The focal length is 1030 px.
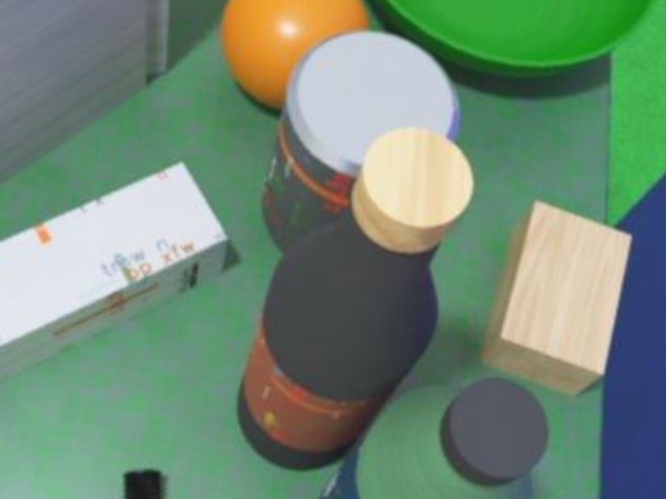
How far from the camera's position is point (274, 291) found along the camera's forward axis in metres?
0.353

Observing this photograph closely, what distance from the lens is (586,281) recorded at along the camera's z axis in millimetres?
495

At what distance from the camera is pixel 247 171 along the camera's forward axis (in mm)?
531

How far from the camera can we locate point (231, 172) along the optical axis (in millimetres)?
529

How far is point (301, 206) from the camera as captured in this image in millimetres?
460

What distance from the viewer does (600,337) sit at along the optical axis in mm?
484

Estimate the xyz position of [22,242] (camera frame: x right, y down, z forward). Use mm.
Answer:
(-134, -3, 448)

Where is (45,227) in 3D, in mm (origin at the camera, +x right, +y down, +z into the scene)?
(-125, -10, 453)

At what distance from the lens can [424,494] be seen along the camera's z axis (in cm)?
32.7

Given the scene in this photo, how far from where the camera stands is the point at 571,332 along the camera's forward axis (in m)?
0.483

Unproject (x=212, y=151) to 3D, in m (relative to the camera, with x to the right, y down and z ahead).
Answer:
(-0.062, -0.051, 0.532)

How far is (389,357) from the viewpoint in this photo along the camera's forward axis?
1.121 ft
